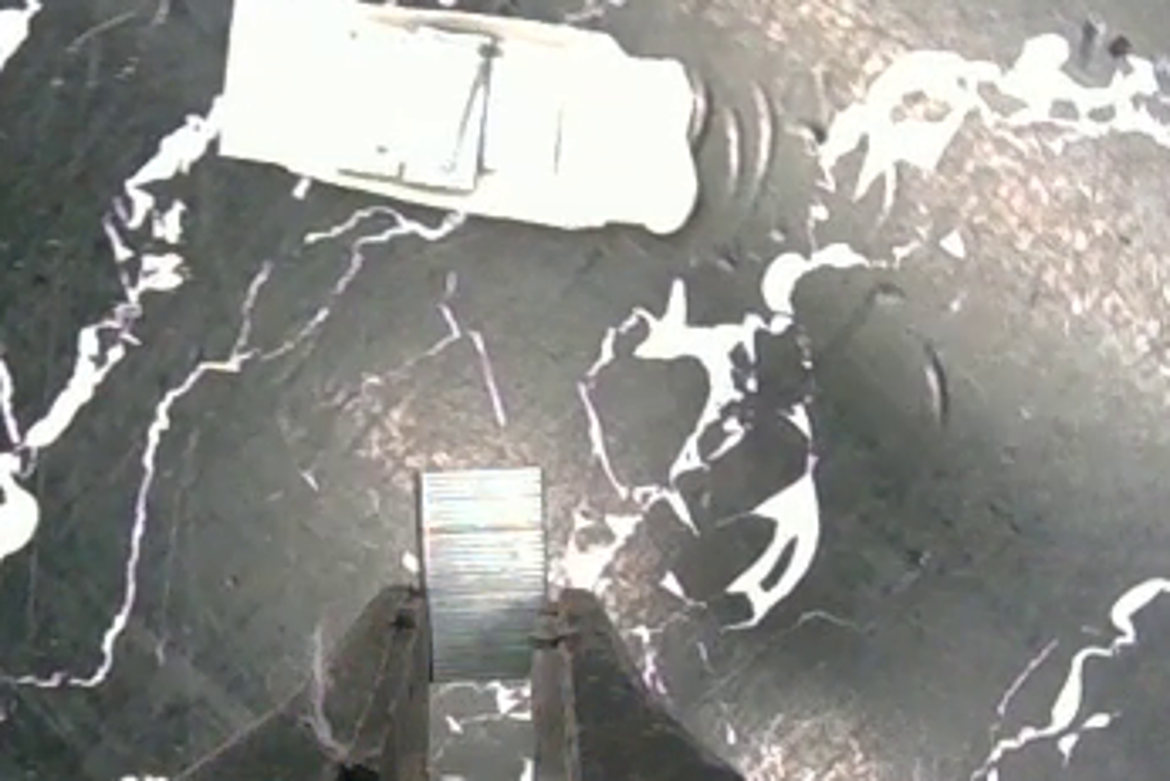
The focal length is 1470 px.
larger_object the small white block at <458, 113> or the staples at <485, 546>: small white block
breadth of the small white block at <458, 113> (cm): 3.2
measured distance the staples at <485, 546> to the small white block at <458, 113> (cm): 11.8
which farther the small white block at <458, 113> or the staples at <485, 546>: small white block
